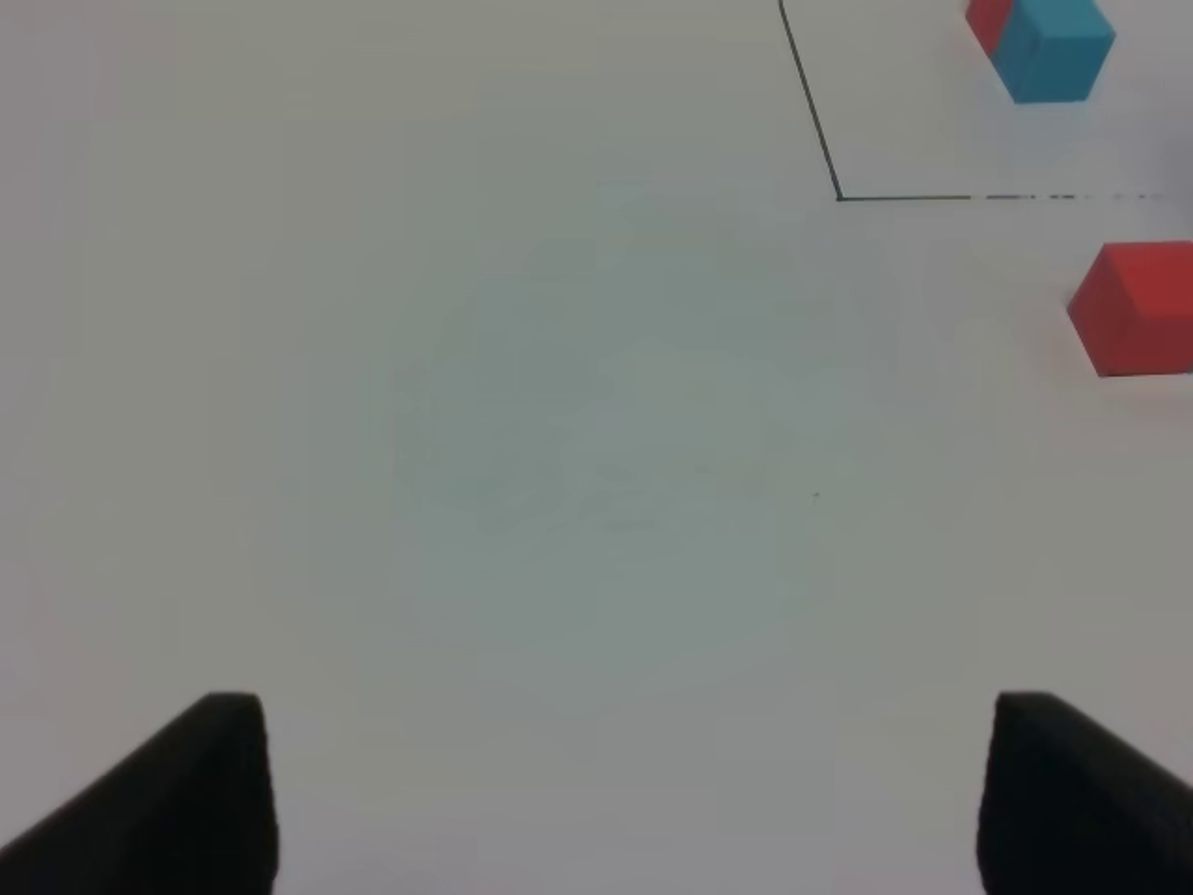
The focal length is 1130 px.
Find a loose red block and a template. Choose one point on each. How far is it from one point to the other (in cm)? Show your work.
Loose red block: pixel (1138, 308), depth: about 47.5 cm
Template: pixel (914, 122), depth: about 62.0 cm
Difference across the image: about 12.9 cm
Depth difference = 62.0 - 47.5 = 14.5 cm
Distance = sqrt(difference across the image^2 + depth difference^2) = sqrt(12.9^2 + 14.5^2) = 19.4 cm
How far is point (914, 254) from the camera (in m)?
0.54
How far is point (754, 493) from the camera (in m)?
0.44
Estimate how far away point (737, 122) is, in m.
0.61
